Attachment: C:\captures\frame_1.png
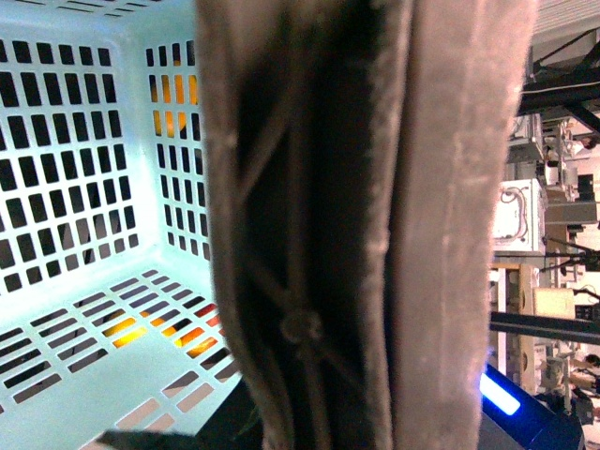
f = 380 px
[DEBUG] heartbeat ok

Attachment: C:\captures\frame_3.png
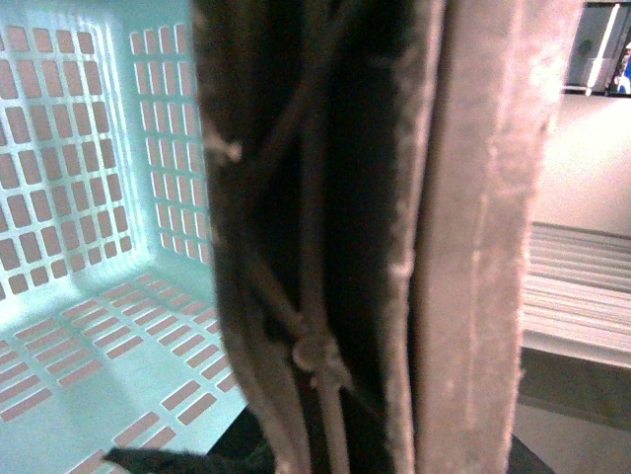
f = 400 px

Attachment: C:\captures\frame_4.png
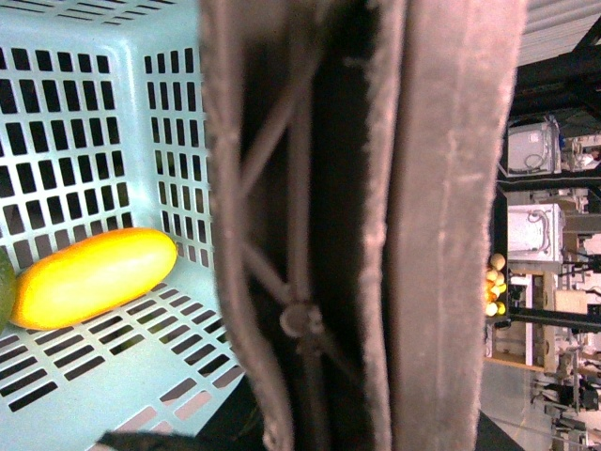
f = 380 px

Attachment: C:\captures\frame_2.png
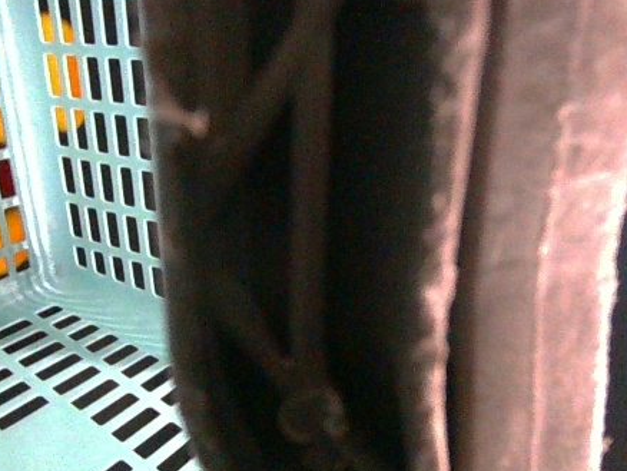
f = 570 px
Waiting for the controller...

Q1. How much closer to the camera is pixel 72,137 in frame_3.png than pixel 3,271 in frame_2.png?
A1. 1.9 inches

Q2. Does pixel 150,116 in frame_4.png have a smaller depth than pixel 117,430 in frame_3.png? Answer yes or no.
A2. No

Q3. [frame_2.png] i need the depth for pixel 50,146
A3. 12.3 inches

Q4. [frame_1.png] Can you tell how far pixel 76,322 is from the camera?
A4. 11.5 inches

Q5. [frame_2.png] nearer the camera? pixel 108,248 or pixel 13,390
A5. Pixel 13,390

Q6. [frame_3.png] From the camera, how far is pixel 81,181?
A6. 11.5 inches

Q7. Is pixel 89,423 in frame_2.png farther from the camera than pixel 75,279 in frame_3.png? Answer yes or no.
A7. No

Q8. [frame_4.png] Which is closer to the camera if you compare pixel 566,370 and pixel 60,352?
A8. Pixel 566,370

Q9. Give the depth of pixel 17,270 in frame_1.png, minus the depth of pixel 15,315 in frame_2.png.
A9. -1.9 inches

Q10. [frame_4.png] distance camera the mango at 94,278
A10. 10.7 inches

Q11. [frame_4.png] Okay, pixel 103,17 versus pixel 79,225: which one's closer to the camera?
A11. Pixel 103,17

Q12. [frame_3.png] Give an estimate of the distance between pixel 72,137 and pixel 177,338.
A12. 6.3 inches

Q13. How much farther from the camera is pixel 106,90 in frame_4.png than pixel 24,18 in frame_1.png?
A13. 2.3 inches

